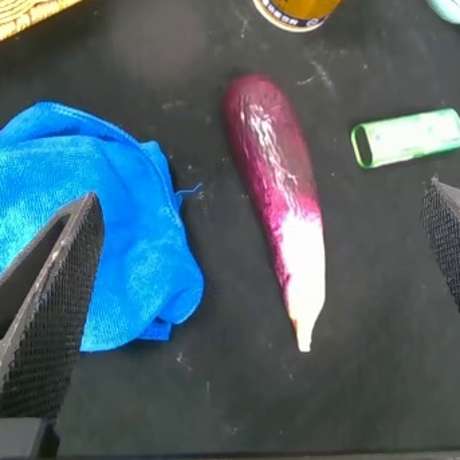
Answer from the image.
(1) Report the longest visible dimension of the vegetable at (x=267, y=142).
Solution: 0.149 m
